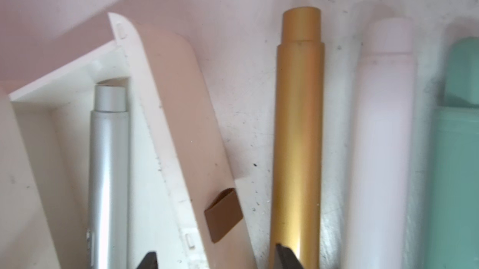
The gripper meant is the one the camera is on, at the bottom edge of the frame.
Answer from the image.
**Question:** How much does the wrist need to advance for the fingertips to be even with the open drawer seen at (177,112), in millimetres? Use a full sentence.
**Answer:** Ignoring sideways offset, the open drawer seen at (177,112) is ahead of the fingertips along the gripper's pointing direction by 86 millimetres.

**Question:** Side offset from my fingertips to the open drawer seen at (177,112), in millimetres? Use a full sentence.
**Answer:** Seen from the wrist camera, the open drawer seen at (177,112) is offset from the fingertips by 26 millimetres left.

